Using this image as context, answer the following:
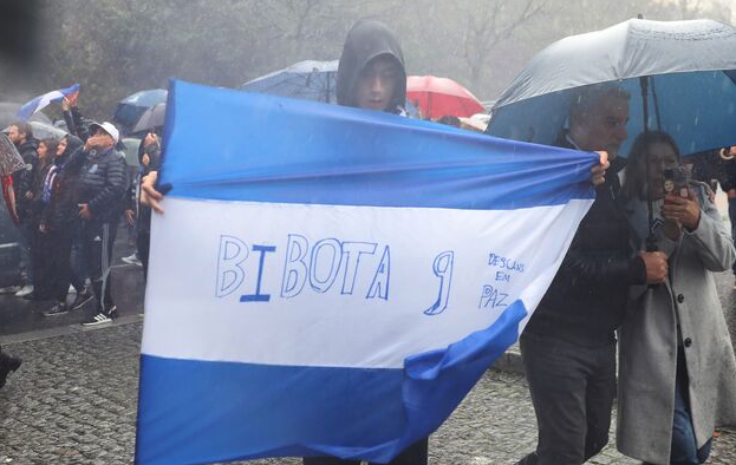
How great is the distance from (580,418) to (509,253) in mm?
681

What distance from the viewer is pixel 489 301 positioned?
9.13 feet

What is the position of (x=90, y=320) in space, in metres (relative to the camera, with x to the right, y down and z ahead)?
(-2.58, 0.82, 8.33)

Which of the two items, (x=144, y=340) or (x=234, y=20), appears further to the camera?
(x=234, y=20)

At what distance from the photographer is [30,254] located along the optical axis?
9.71m

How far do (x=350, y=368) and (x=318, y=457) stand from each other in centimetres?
30

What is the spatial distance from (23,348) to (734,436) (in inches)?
213

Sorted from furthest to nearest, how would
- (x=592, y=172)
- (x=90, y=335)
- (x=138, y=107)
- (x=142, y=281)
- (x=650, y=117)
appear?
1. (x=138, y=107)
2. (x=142, y=281)
3. (x=90, y=335)
4. (x=650, y=117)
5. (x=592, y=172)

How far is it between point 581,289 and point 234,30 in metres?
18.5

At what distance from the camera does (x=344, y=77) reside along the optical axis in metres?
3.09

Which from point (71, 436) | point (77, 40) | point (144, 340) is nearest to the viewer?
point (144, 340)

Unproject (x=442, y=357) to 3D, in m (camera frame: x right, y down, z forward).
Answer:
(0.22, 0.37, 2.61)

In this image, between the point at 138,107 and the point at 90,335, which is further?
the point at 138,107

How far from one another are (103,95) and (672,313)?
60.0 ft

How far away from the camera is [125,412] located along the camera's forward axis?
5570 mm

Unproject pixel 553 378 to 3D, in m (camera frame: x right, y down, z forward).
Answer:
(0.65, 0.51, 3.08)

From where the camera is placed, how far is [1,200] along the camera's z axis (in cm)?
995

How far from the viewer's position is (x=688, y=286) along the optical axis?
3.16 metres

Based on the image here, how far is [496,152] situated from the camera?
2933 millimetres

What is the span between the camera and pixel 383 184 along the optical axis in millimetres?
2715

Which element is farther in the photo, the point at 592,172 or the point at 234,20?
the point at 234,20

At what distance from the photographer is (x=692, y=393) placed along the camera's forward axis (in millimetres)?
3115

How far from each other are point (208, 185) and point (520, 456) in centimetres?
281
